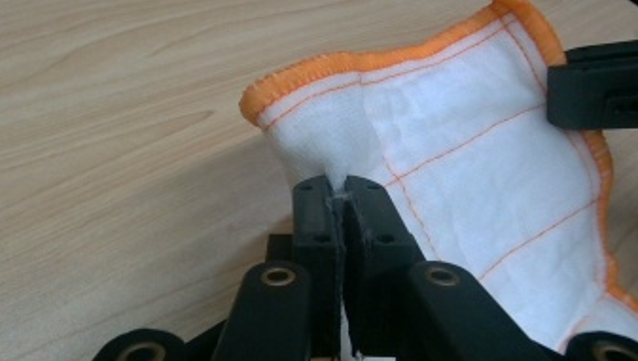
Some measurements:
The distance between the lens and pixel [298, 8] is 25.7 cm.
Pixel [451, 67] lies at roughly 14.7 cm from the camera.
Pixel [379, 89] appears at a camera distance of 12.6 cm.
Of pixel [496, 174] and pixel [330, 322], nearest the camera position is pixel [330, 322].
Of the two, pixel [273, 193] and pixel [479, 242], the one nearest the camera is pixel [479, 242].
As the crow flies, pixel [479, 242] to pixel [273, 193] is 8.3 cm.
